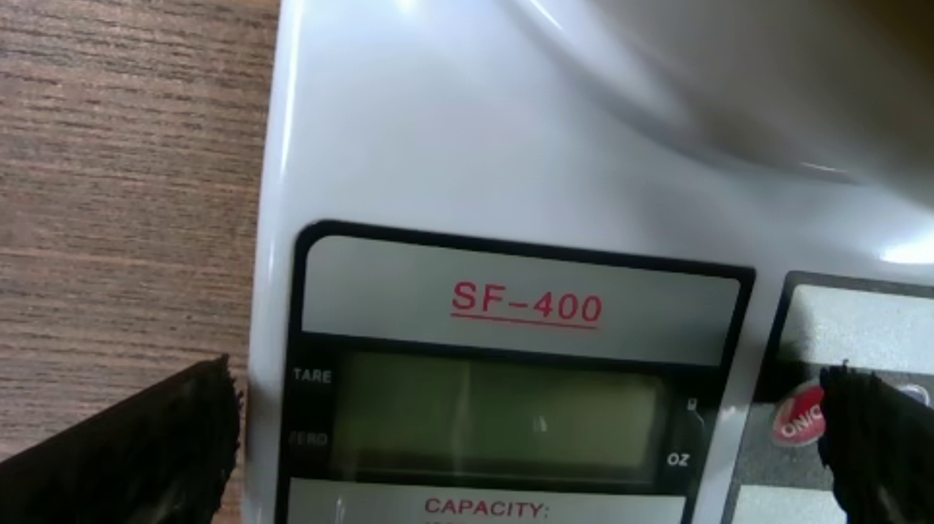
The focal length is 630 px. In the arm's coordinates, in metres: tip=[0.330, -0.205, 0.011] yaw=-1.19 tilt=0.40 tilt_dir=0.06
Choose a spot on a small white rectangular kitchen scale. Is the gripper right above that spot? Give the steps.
Small white rectangular kitchen scale: pixel (561, 300)
Spot straight below the gripper: (534, 395)
Gap right in the picture ≈ 0.004 m
Gap up in the picture ≈ 0.016 m
Picture right, in the arm's axes = (cos(yaw), sin(yaw)) = (cos(-1.19), sin(-1.19)) = (0.372, -0.928)
Picture up, in the arm's axes = (-sin(yaw), cos(yaw)) = (0.928, 0.372)
Move = gap right × picture right + gap up × picture up = 0.004 × (0.372, -0.928) + 0.016 × (0.928, 0.372) = (0.016, 0.002) m
Target = tip + move = (0.330, -0.205) + (0.016, 0.002) = (0.346, -0.203) m
Length of the move = √(0.016² + 0.002²) = 0.016 m
Lined up (within 0.02 m)? 0.016 < 0.02, so yes
